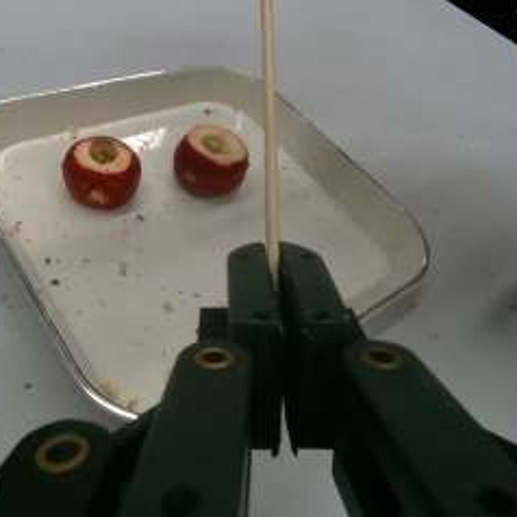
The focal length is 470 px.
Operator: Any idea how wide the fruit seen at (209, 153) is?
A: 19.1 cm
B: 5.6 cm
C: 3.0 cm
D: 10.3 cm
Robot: C
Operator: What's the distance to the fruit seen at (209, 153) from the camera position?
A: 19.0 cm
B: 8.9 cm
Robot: A
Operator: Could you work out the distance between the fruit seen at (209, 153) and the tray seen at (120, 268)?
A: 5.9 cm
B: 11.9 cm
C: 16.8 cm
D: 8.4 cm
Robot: A
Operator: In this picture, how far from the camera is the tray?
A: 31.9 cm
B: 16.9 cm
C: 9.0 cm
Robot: B
